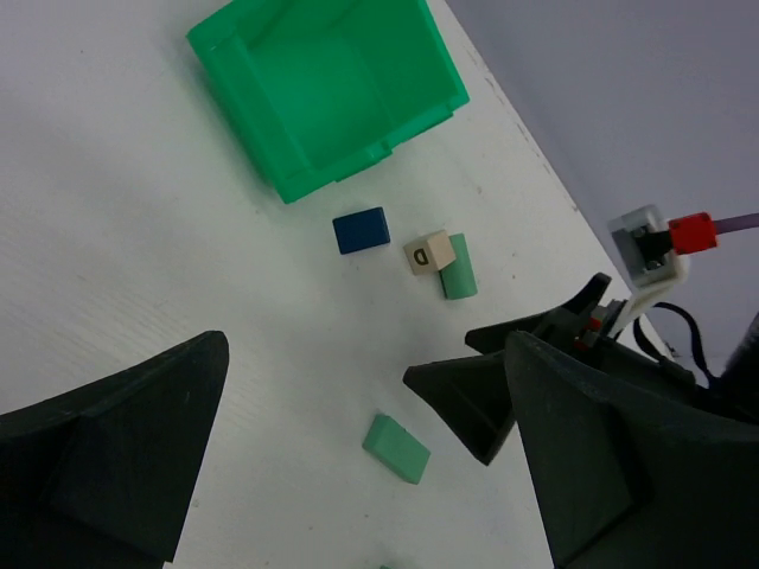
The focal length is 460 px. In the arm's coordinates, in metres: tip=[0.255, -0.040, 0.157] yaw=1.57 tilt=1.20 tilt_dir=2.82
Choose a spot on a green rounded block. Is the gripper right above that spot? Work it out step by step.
Green rounded block: at (388, 441)
Going straight down, the gripper lands at: (189, 382)
Gap right in the image ≈ 0.151 m
Gap up in the image ≈ -0.040 m
Image right, in the arm's axes = (cos(yaw), sin(yaw)) = (cos(1.57), sin(1.57)) = (0.001, 1.000)
Image up, in the arm's axes = (-sin(yaw), cos(yaw)) = (-1.000, 0.001)
Move = gap right * image right + gap up * image up = 0.151 * (0.001, 1.000) + (-0.040) * (-1.000, 0.001) = (0.040, 0.151) m
New position = tip + move = (0.255, -0.040) + (0.040, 0.151) = (0.295, 0.111) m
Length of the move = sqrt(0.040^2 + 0.151^2) = 0.156 m
Lined up (within 0.02 m)? 0.156 >= 0.02, so no
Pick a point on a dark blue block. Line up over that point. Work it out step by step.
Dark blue block: at (362, 230)
Going straight down, the gripper lands at: (189, 382)
Gap right in the image ≈ 0.116 m
Gap up in the image ≈ 0.121 m
Image right, in the arm's axes = (cos(yaw), sin(yaw)) = (cos(1.57), sin(1.57)) = (0.001, 1.000)
Image up, in the arm's axes = (-sin(yaw), cos(yaw)) = (-1.000, 0.001)
Move = gap right * image right + gap up * image up = 0.116 * (0.001, 1.000) + 0.121 * (-1.000, 0.001) = (-0.121, 0.116) m
New position = tip + move = (0.255, -0.040) + (-0.121, 0.116) = (0.134, 0.076) m
Length of the move = sqrt((-0.121)^2 + 0.116^2) = 0.168 m
Lined up already (within 0.02 m)? 0.168 >= 0.02, so no
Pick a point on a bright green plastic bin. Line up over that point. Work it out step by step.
Bright green plastic bin: at (325, 83)
Going straight down, the gripper lands at: (189, 382)
Gap right in the image ≈ 0.080 m
Gap up in the image ≈ 0.242 m
Image right, in the arm's axes = (cos(yaw), sin(yaw)) = (cos(1.57), sin(1.57)) = (0.001, 1.000)
Image up, in the arm's axes = (-sin(yaw), cos(yaw)) = (-1.000, 0.001)
Move = gap right * image right + gap up * image up = 0.080 * (0.001, 1.000) + 0.242 * (-1.000, 0.001) = (-0.242, 0.080) m
New position = tip + move = (0.255, -0.040) + (-0.242, 0.080) = (0.013, 0.040) m
Length of the move = sqrt((-0.242)^2 + 0.080^2) = 0.255 m
Lined up already (within 0.02 m)? 0.255 >= 0.02, so no
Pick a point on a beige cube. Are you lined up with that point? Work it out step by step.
Beige cube: at (431, 254)
Going straight down, the gripper lands at: (189, 382)
Gap right in the image ≈ 0.184 m
Gap up in the image ≈ 0.114 m
Image right, in the arm's axes = (cos(yaw), sin(yaw)) = (cos(1.57), sin(1.57)) = (0.001, 1.000)
Image up, in the arm's axes = (-sin(yaw), cos(yaw)) = (-1.000, 0.001)
Move = gap right * image right + gap up * image up = 0.184 * (0.001, 1.000) + 0.114 * (-1.000, 0.001) = (-0.114, 0.184) m
New position = tip + move = (0.255, -0.040) + (-0.114, 0.184) = (0.141, 0.144) m
Length of the move = sqrt((-0.114)^2 + 0.184^2) = 0.216 m
Lined up (within 0.02 m)? 0.216 >= 0.02, so no
